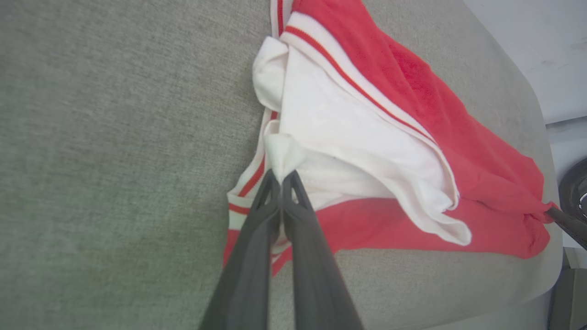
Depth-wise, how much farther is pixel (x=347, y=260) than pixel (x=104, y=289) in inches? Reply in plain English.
Something like 2.6 inches.

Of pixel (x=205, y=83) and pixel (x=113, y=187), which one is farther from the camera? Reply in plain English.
pixel (x=205, y=83)

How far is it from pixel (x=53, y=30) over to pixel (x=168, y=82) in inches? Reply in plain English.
Just about 2.0 inches.

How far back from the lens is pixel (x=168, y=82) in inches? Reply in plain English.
Approximately 4.3 inches.

